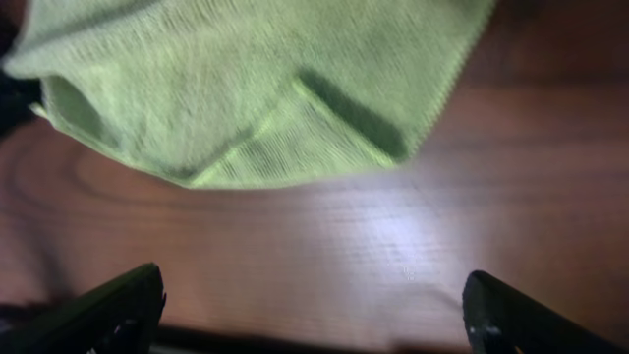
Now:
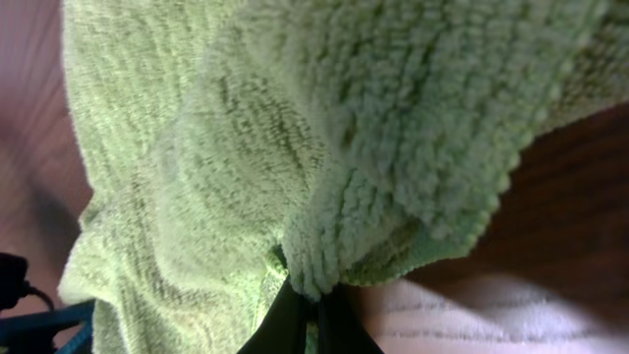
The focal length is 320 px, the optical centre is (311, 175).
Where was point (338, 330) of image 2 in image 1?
on the gripper
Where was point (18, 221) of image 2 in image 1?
out of view
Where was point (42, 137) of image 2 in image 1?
out of view
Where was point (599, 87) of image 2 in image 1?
out of view
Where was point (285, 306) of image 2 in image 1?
on the gripper
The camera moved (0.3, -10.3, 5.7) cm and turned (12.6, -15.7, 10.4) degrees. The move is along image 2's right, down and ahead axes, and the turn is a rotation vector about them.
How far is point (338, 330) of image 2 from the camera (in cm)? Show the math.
In image 1: it moves with the camera, so can't triangulate
Depth by eye ≈ 6.3 cm
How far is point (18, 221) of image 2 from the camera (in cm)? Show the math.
In image 1: out of view, so can't triangulate
Depth by eye ≈ 36.9 cm
